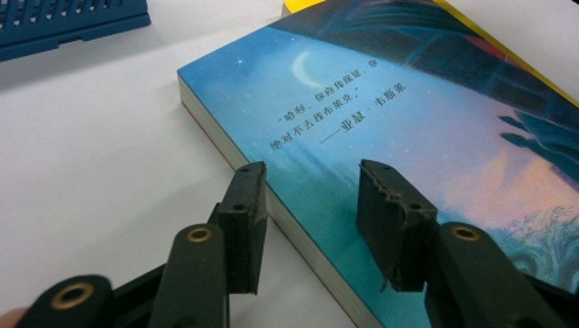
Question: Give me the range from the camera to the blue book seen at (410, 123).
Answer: about 0.129m

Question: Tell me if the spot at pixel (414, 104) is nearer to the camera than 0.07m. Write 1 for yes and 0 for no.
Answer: 0

